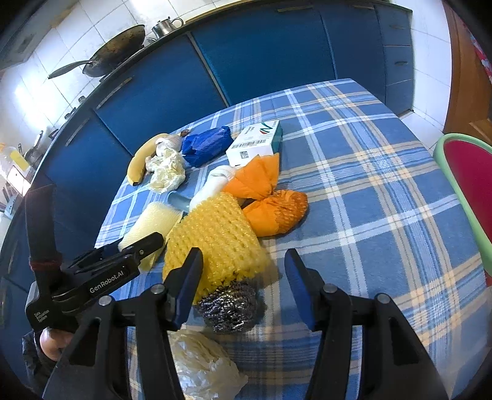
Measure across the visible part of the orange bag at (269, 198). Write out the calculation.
Physical size: about 6.5 cm
Endpoints: (245, 165), (291, 227)
Apparent size = sqrt((291 - 245)^2 + (227 - 165)^2) = 77 px
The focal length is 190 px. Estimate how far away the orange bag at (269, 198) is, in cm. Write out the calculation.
Distance = focal length * physical size / apparent size = 190 * 6.5 / 77 = 16.0 cm
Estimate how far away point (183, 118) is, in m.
0.555
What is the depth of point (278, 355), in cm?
10.3
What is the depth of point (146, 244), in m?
0.174
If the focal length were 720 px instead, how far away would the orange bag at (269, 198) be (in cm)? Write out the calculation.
Distance = focal length * physical size / apparent size = 720 * 6.5 / 77 = 60.8 cm
